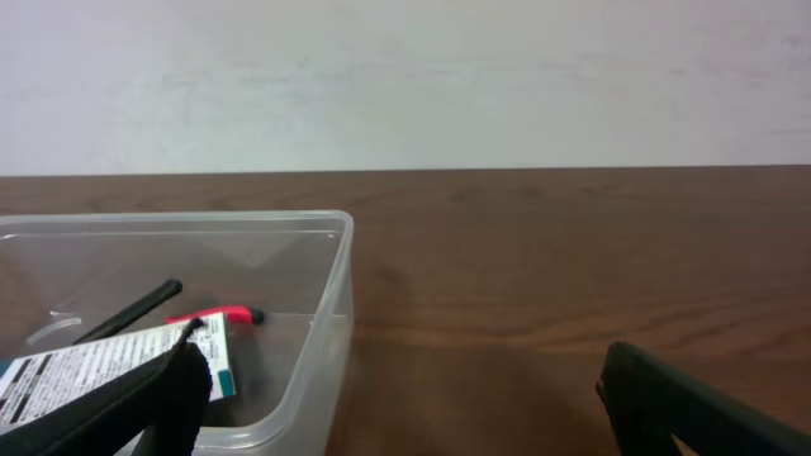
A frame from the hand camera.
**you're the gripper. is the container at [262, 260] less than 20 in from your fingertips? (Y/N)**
Y.

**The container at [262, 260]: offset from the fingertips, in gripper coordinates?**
4.5 in to the left / 3.7 in down / 8.7 in forward.

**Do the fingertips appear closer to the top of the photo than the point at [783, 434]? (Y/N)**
Y.

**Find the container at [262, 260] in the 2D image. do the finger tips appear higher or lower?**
Lower.

